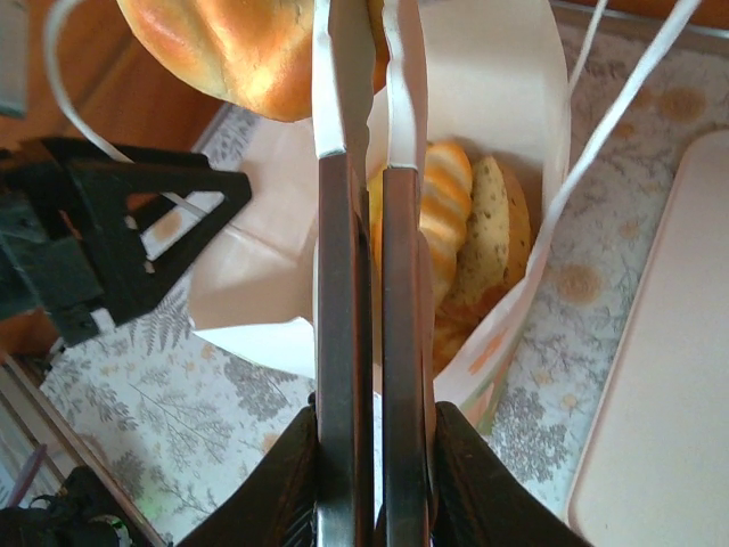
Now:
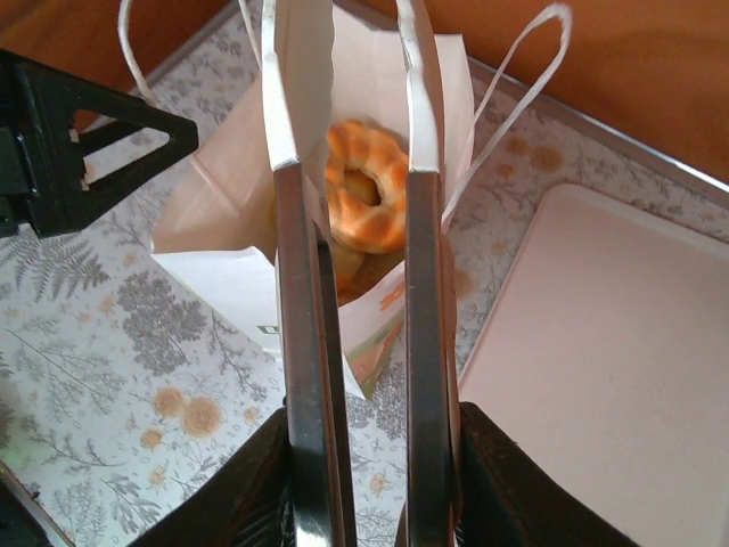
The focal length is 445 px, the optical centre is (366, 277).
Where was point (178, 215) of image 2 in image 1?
[220, 286]
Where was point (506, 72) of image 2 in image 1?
[609, 7]
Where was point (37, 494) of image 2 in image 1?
[171, 543]
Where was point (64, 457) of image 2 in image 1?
[189, 507]
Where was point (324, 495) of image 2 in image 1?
on the gripper
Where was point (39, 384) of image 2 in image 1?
[160, 435]
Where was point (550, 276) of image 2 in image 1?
[708, 257]
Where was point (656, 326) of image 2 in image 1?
out of view
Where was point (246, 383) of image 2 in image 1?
hidden
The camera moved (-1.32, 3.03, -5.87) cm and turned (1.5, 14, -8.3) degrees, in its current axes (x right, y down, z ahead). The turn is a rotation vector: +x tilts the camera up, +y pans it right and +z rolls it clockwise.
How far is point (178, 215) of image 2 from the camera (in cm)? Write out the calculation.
Same point in image 1: (220, 286)
Lens distortion: small
Without the rotation = (220, 286) rotated by (-1.5, -14, 8.3) degrees = (86, 267)
Parallax in x = 86 - 178 = -92 px
Pixels from centre = 86 - 366 = -280 px
Depth = (focal length * move right - pixels from centre * move ahead) / parallax = (445 * (-1.32) - (-280) * (-5.87)) / (-92) = (-587.4 - 1643.6) / (-92) = -2231 / (-92) = 24.2 cm
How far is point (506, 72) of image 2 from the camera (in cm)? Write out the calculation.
Same point in image 1: (609, 7)
Lens distortion: small
Without the rotation = (609, 7) rotated by (-1.5, -14, 8.3) degrees = (511, 75)
Parallax in x = 511 - 506 = 5 px, too small to triangulate
Depth ~ 61.3 cm
